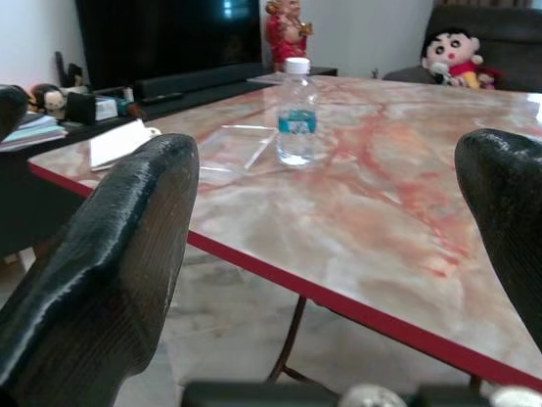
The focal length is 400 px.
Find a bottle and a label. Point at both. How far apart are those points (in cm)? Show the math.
Bottle: pixel (297, 91), depth ≈ 48.7 cm
Label: pixel (299, 122), depth ≈ 49.5 cm
Gap in the image plane ≈ 3.8 cm
Depth gap = 49.5 - 48.7 = 0.8 cm
Distance = sqrt(gap in the image plane^2 + depth gap^2) = sqrt(3.8^2 + 0.8^2) = 3.9 cm
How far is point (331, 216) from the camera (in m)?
0.393
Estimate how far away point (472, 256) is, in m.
0.328
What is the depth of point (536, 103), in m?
0.833
